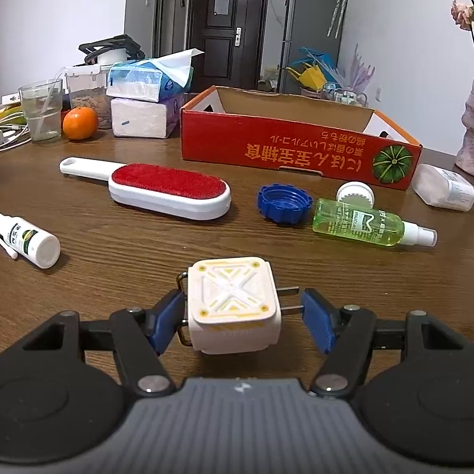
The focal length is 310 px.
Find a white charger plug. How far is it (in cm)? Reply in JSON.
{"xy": [233, 307], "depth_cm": 12.7}
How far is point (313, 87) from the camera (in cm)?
240.4
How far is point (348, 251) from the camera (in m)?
0.27
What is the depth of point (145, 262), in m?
0.23
